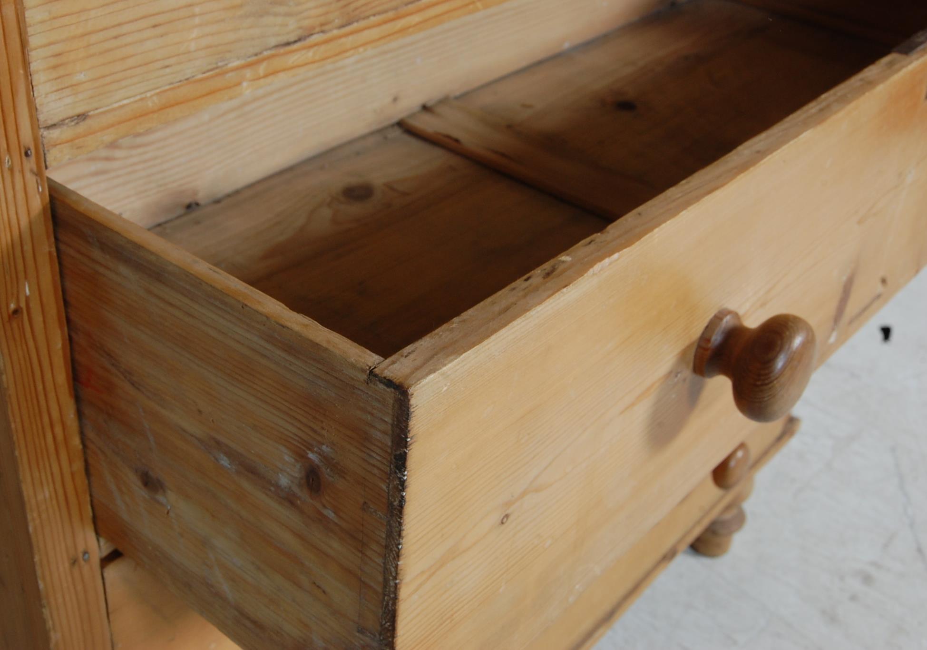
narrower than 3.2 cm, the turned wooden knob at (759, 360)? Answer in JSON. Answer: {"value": false}
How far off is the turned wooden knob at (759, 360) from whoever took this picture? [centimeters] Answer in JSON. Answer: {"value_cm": 67.1}
